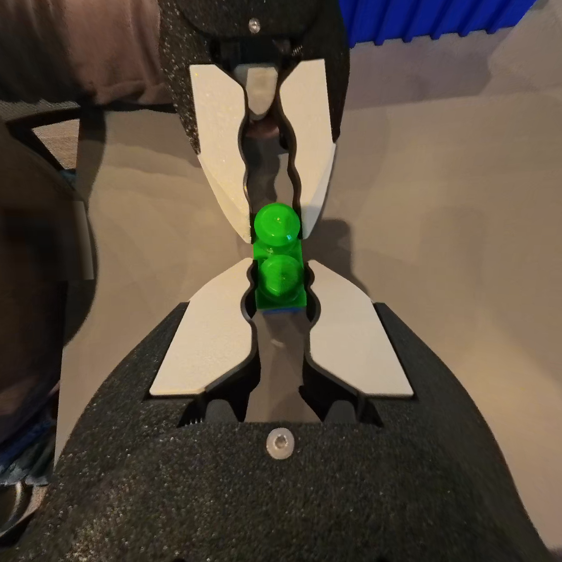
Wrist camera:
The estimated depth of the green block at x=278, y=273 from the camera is 12.9 cm.
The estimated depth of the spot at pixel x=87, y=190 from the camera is 22.5 cm.
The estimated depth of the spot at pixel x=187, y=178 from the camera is 22.8 cm.
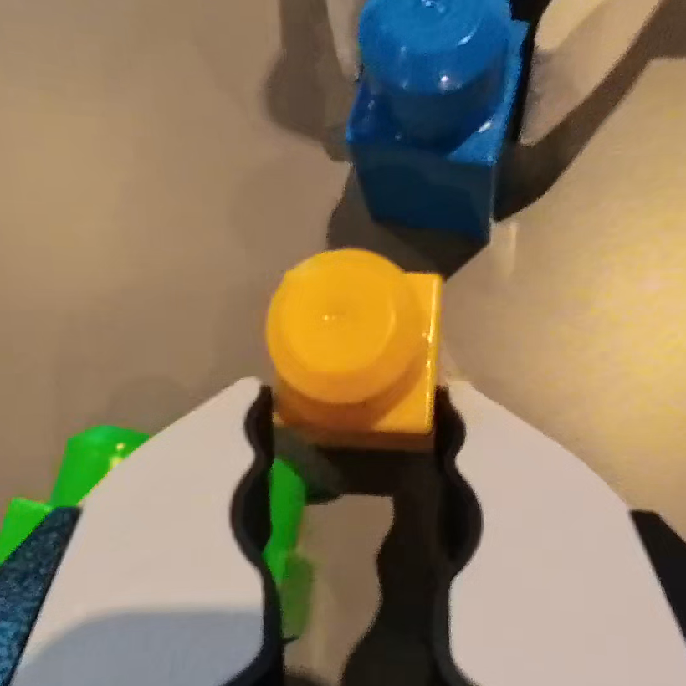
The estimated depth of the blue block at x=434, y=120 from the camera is 13.2 cm.
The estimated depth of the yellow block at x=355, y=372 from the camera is 11.1 cm.
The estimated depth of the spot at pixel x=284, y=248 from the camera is 18.3 cm.
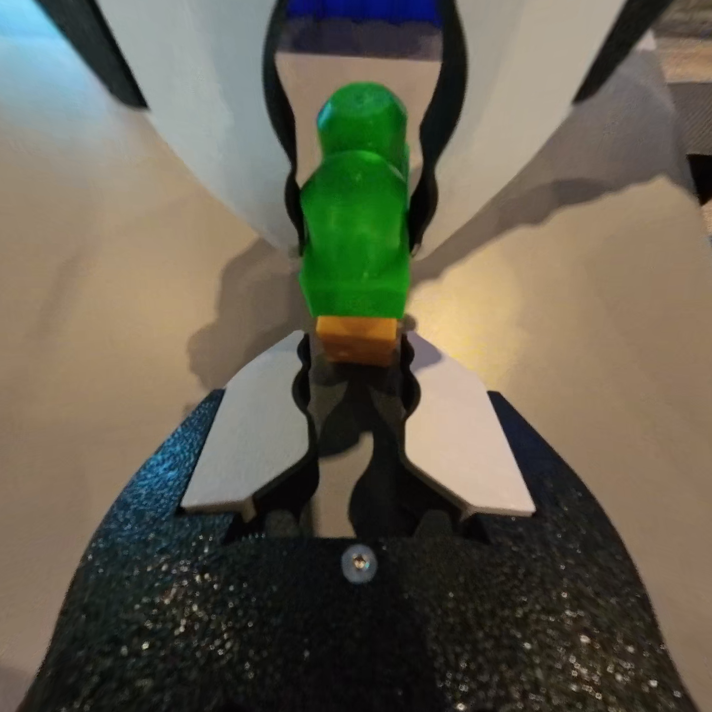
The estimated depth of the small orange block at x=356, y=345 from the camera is 11.6 cm.
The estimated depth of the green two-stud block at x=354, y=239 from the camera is 7.5 cm.
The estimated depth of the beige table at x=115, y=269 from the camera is 17.6 cm.
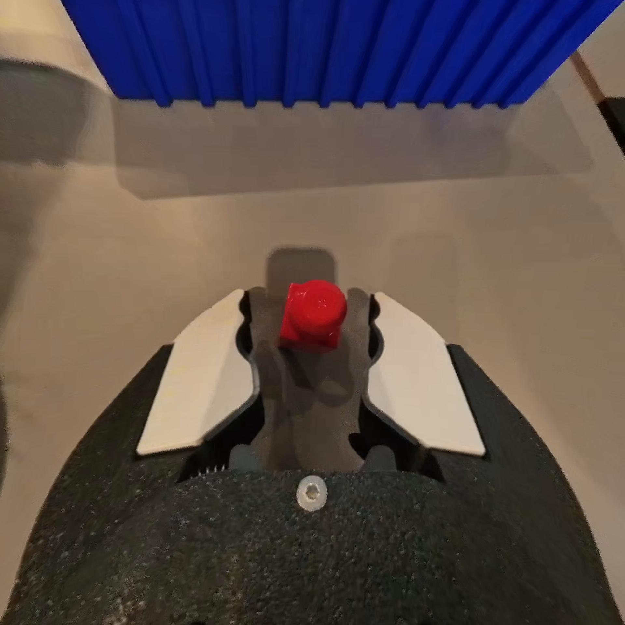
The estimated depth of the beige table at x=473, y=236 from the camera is 22.0 cm.
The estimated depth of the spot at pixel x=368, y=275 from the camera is 19.4 cm.
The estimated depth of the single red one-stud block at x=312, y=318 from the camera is 11.9 cm.
